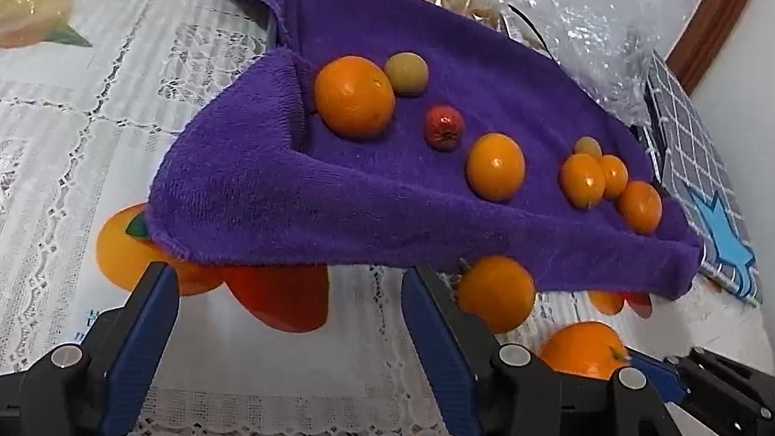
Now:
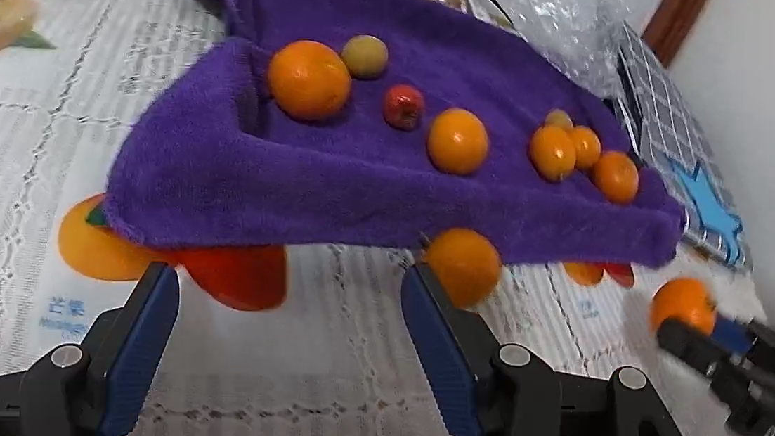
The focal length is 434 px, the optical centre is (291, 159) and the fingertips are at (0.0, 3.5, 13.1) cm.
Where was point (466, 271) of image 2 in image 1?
[502, 298]
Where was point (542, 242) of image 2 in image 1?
[572, 271]
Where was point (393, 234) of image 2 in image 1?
[433, 258]
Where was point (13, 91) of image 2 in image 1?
[48, 88]
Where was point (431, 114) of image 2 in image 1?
[470, 136]
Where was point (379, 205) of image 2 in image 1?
[420, 228]
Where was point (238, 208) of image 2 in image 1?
[282, 226]
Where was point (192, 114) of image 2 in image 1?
[238, 127]
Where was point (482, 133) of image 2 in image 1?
[520, 159]
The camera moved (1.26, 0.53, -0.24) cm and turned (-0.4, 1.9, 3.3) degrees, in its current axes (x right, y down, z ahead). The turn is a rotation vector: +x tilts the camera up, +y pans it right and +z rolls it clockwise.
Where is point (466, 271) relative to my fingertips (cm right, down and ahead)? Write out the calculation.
Match in image 1: (502, 298)
Lens distortion: too large to triangulate
Estimated depth: about 15.3 cm
Right of the camera: about 6.7 cm
Down from the camera: about 4.3 cm
From the fingertips = (right, down, depth) - fingertips = (6.7, 4.3, 15.3) - (0.0, 3.5, 13.1) = (6.7, 0.8, 2.2) cm
Would the fingertips close on that exact spot? no
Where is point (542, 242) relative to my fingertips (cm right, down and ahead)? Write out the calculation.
Match in image 1: (572, 271)
Lens distortion: too large to triangulate
Estimated depth: about 18.8 cm
Right of the camera: about 12.6 cm
Down from the camera: about 4.2 cm
From the fingertips = (right, down, depth) - fingertips = (12.6, 4.2, 18.8) - (0.0, 3.5, 13.1) = (12.6, 0.7, 5.7) cm
Would the fingertips close on that exact spot? no
